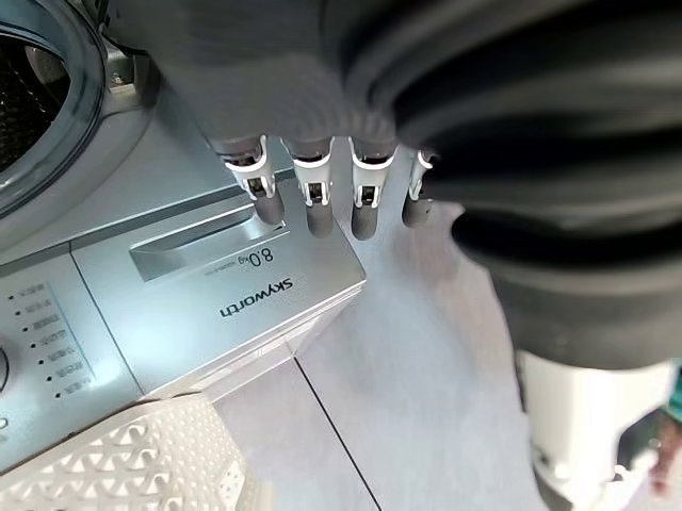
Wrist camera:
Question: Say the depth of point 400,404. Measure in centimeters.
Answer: About 82.3cm

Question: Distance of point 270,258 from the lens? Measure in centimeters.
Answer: About 29.1cm

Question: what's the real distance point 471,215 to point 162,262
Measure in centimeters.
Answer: About 26.5cm

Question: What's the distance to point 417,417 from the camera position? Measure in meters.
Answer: About 0.824m

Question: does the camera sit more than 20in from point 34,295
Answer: Nope

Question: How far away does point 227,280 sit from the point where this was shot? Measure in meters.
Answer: About 0.277m

